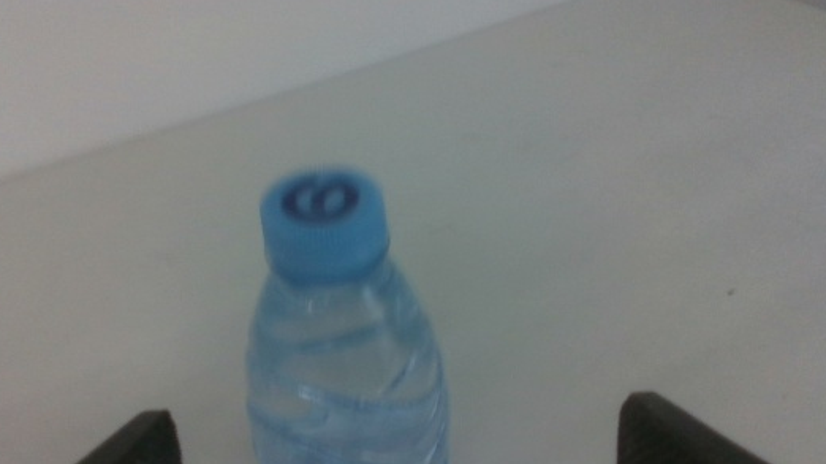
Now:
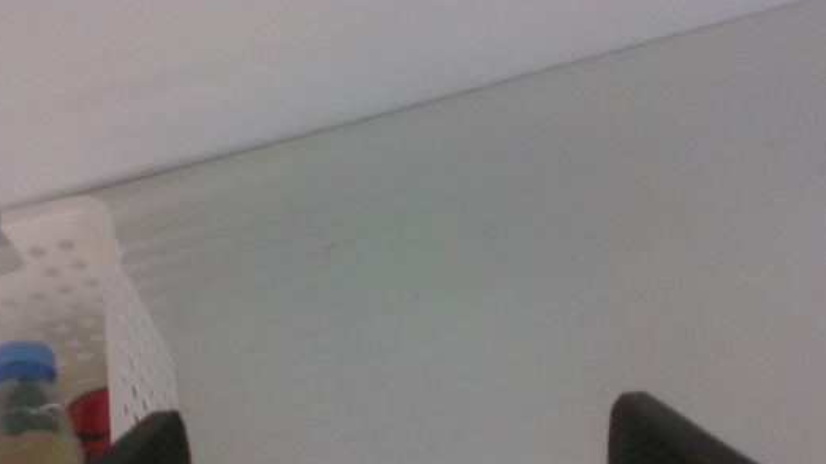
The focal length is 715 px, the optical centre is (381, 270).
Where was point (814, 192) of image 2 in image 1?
[499, 178]
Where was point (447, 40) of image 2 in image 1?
[90, 70]
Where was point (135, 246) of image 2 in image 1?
out of view
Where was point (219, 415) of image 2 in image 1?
out of view
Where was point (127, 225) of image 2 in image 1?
out of view
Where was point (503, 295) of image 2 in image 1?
[171, 320]
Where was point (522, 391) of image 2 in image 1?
[187, 418]
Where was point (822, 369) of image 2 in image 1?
[528, 326]
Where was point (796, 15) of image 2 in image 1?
[466, 51]
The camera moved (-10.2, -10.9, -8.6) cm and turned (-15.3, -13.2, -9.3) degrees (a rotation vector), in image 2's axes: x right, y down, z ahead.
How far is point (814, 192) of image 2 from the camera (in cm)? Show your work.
In image 1: (499, 178)
Lens distortion: small
Without the rotation = (499, 178) rotated by (15.3, 13.2, 9.3) degrees = (727, -4)
Disparity in y = -4 - 192 = -196 px
Pixels from centre = -4 - 270 = -274 px
Depth = (focal length * move down - pixels from centre * move ahead) / disparity = (715 * (-10.9) - (-274) * (-8.6)) / (-196) = (-7793.5 - 2356.4) / (-196) = -10149.9 / (-196) = 51.8 cm
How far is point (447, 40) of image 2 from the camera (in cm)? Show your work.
In image 1: (90, 70)
Lens distortion: small
Without the rotation = (90, 70) rotated by (15.3, 13.2, 9.3) degrees = (298, -173)
Disparity in y = -173 - 40 = -213 px
Pixels from centre = -173 - 270 = -443 px
Depth = (focal length * move down - pixels from centre * move ahead) / disparity = (715 * (-10.9) - (-443) * (-8.6)) / (-213) = (-7793.5 - 3809.8) / (-213) = -11603.3 / (-213) = 54.5 cm
